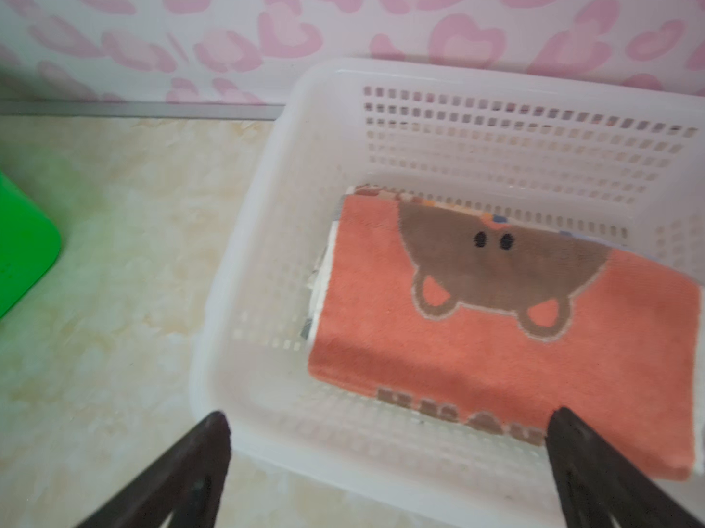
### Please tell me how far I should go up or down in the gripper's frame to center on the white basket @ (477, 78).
up by 8.2 centimeters

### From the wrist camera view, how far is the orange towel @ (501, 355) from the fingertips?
~16.1 centimeters

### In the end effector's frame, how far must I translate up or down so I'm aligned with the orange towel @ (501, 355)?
down by 8.3 centimeters

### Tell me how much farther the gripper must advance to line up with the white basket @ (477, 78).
~20.6 centimeters

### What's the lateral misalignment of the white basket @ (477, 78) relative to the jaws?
right by 7.1 centimeters

